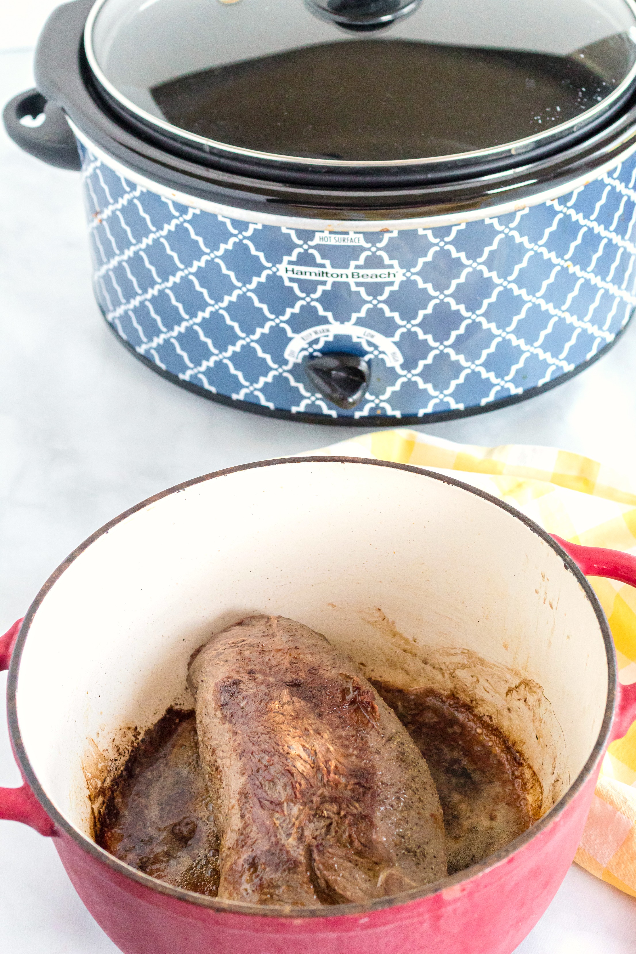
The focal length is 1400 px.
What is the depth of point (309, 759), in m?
0.66
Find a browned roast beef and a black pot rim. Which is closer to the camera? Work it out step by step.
Browned roast beef: at (308, 771), depth ≈ 65.4 cm
Black pot rim: at (336, 908), depth ≈ 52.1 cm
Comparison: 52.1 < 65.4
Closer to the camera: black pot rim
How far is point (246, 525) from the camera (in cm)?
73.0
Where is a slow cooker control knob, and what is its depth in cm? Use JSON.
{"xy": [339, 378], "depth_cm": 87.5}
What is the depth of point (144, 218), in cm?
85.3
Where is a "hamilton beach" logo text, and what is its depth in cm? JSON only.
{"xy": [339, 274], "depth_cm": 82.2}
